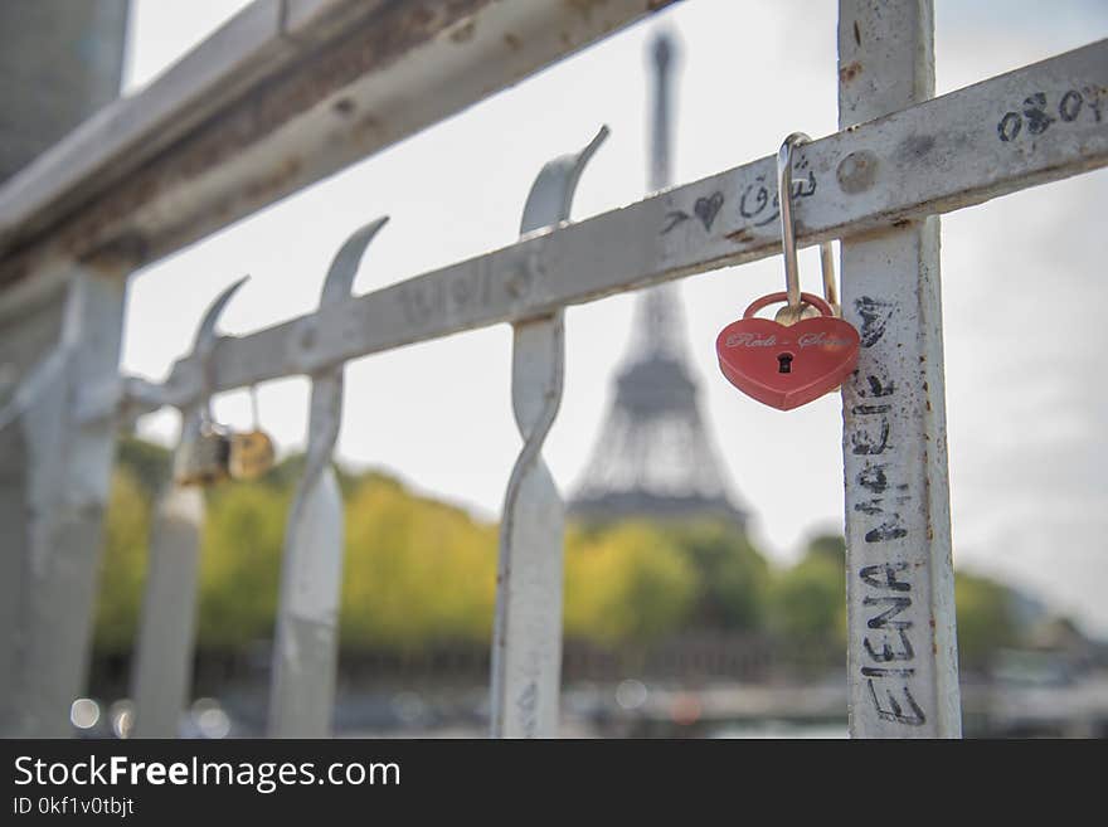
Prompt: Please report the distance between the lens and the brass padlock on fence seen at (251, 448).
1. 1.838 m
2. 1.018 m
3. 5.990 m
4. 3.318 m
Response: 2. 1.018 m

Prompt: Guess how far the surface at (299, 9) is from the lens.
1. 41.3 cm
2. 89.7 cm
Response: 2. 89.7 cm

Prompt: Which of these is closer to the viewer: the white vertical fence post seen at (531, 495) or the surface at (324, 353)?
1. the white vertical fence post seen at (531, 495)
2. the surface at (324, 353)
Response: 1. the white vertical fence post seen at (531, 495)

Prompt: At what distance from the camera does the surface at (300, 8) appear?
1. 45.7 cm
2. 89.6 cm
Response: 2. 89.6 cm

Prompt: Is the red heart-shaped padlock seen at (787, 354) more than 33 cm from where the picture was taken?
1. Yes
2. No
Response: 1. Yes

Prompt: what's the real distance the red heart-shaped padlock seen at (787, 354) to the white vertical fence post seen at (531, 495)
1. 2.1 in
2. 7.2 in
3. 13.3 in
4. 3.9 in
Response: 2. 7.2 in

